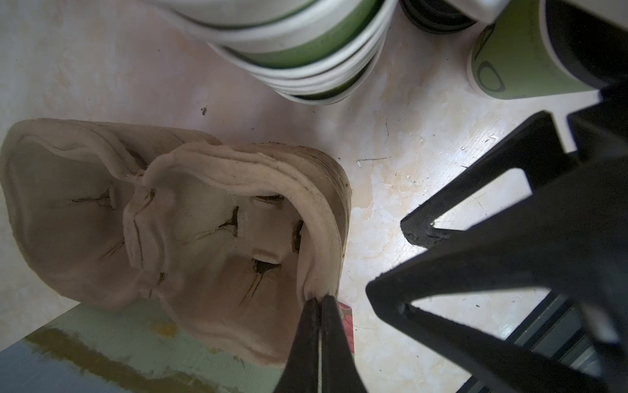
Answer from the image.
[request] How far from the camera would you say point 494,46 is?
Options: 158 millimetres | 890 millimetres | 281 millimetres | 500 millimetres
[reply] 158 millimetres
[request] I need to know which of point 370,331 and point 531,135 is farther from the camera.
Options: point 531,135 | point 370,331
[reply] point 370,331
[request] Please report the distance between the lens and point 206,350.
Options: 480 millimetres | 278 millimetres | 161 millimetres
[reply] 161 millimetres
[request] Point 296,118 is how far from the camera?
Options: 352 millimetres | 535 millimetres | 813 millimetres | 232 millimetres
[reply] 232 millimetres
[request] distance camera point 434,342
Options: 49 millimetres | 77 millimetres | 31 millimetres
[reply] 77 millimetres
